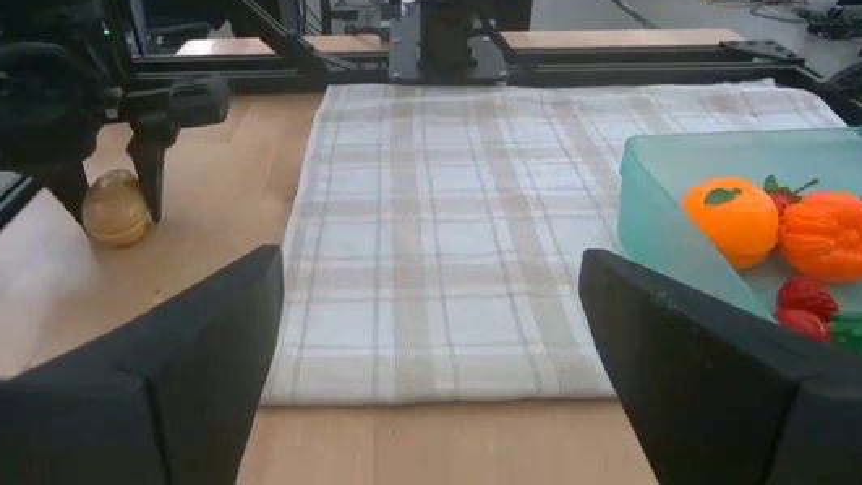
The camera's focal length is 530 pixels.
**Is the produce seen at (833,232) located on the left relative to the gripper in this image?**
no

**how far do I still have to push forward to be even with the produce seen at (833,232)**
0.170 meters along the approach axis.

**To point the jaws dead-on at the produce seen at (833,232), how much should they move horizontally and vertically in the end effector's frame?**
It's 0.242 meters to the right and 0.070 meters down in the gripper's frame.

